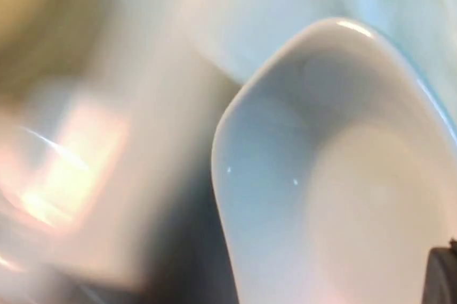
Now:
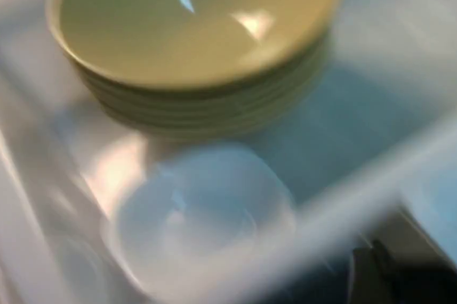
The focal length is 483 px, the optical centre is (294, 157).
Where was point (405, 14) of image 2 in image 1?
out of view
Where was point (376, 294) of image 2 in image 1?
on the gripper
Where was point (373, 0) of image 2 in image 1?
out of view
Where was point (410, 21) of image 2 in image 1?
out of view
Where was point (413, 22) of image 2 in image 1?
out of view
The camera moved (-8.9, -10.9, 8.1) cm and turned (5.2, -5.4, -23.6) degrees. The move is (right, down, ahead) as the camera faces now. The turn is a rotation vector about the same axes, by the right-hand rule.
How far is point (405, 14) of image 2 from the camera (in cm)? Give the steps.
Match in image 1: out of view, so can't triangulate
Depth ≈ 51.9 cm
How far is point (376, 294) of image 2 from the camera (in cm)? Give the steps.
Match in image 1: it moves with the camera, so can't triangulate
Depth ≈ 9.2 cm
